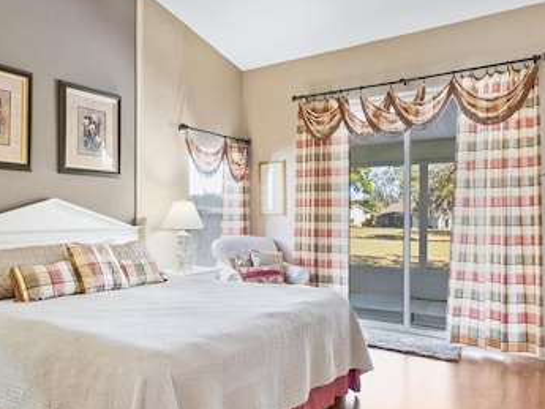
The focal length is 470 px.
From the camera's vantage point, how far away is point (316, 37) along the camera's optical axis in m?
5.04

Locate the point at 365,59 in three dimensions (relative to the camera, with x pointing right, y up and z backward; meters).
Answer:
(0.92, 1.50, -5.16)

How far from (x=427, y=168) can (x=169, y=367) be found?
396cm

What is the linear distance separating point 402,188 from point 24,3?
3871 mm

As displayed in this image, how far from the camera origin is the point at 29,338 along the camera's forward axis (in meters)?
2.02

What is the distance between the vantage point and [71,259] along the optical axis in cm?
305

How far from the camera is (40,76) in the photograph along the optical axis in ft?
11.4

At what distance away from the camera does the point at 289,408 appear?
2.35 meters

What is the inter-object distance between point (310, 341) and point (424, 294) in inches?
114

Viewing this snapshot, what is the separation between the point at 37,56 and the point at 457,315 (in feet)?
13.9

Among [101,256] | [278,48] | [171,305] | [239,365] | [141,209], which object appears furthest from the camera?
[278,48]

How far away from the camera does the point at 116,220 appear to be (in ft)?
13.3

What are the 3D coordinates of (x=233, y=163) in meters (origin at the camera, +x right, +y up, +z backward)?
(-0.49, 0.47, -5.50)

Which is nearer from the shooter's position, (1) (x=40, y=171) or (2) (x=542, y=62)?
(1) (x=40, y=171)

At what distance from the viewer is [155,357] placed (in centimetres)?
169

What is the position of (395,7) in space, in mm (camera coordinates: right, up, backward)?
(1049, 1744, -4463)

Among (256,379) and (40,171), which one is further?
(40,171)

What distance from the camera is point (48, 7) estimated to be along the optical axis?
3.55m

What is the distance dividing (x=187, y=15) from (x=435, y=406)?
4.07 m

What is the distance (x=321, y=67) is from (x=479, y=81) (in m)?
1.59

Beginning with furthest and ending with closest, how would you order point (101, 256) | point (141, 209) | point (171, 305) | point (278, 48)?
point (278, 48) > point (141, 209) > point (101, 256) > point (171, 305)

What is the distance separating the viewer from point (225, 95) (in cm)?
561

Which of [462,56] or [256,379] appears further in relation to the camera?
[462,56]
